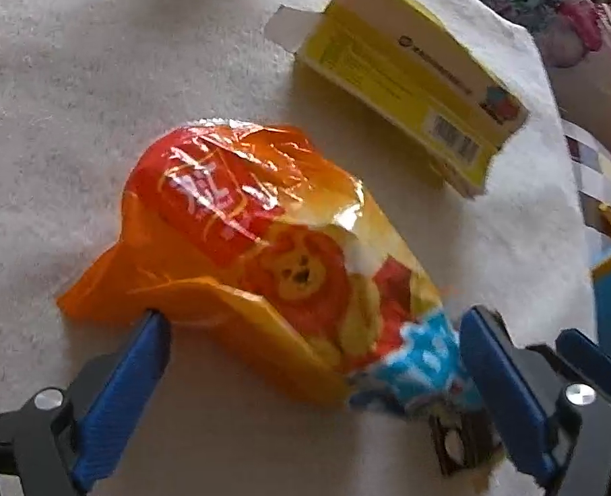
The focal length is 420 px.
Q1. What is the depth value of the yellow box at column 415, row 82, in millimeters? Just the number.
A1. 179

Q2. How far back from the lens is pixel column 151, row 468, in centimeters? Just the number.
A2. 11.6

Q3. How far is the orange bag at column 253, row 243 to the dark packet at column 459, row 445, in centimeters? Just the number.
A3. 14.3

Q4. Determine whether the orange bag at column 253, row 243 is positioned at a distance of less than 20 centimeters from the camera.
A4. Yes

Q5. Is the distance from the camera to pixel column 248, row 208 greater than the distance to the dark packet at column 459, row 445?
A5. No

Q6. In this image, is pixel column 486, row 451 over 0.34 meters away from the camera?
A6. No

